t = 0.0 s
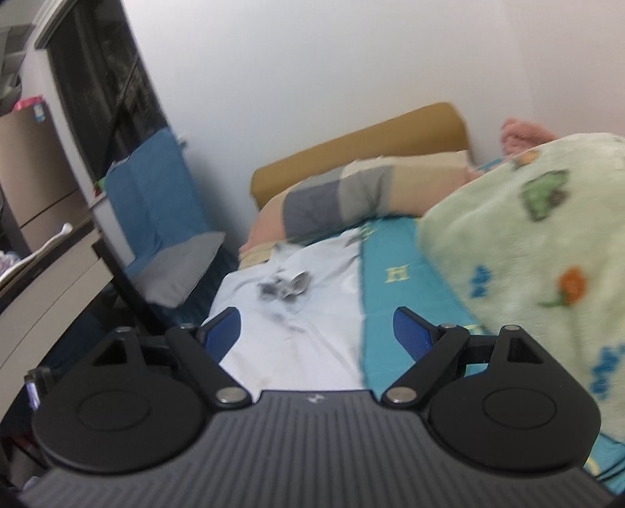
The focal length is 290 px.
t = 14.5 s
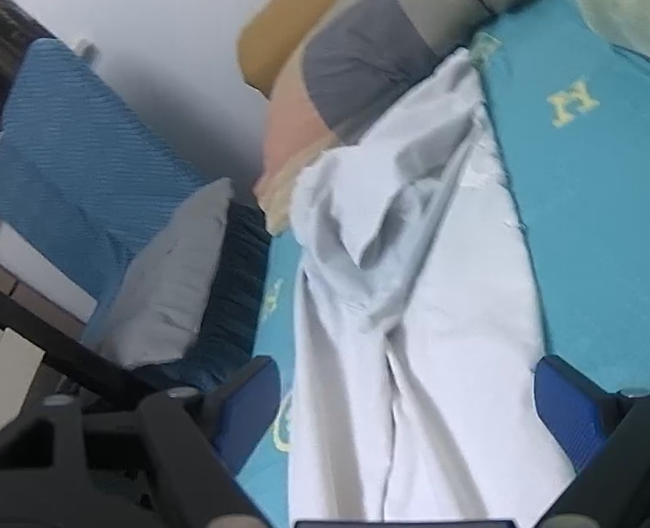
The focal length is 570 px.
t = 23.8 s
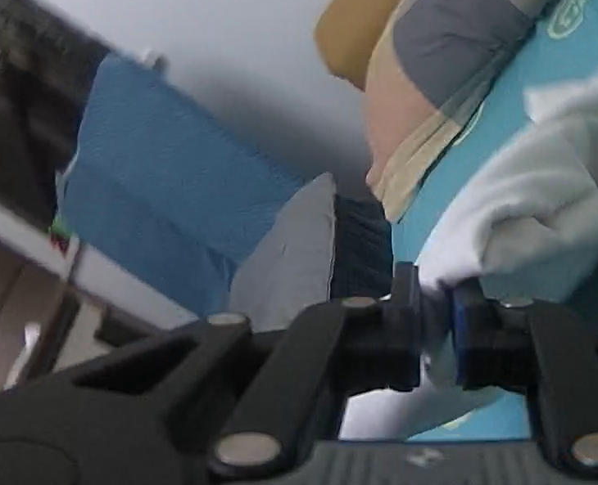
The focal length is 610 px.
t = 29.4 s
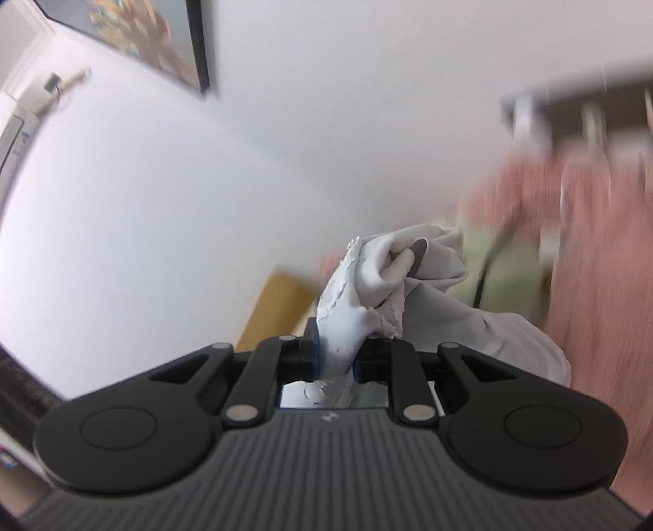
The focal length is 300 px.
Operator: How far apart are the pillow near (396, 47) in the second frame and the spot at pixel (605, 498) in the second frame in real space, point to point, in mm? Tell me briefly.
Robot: 646 mm or so.
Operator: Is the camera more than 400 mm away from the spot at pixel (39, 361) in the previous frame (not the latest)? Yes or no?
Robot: Yes.
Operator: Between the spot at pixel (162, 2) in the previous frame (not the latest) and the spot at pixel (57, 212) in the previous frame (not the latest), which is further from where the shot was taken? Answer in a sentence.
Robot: I'd go with the spot at pixel (57, 212) in the previous frame (not the latest).
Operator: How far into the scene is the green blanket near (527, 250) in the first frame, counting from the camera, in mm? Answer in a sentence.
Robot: It's about 294 mm away.
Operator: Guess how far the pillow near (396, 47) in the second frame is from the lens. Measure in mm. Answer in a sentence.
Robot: That's 637 mm.
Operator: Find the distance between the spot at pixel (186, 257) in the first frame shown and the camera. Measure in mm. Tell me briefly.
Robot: 1015 mm from the camera.
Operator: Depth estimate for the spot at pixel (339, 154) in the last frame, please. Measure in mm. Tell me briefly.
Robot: About 782 mm.
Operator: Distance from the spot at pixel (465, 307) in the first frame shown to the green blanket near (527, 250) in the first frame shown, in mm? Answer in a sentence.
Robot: My estimate is 148 mm.
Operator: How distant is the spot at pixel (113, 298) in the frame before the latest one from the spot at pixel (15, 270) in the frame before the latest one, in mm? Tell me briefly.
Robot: Somewhere around 362 mm.
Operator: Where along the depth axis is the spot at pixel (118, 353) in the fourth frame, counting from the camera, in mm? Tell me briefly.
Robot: Roughly 1039 mm.
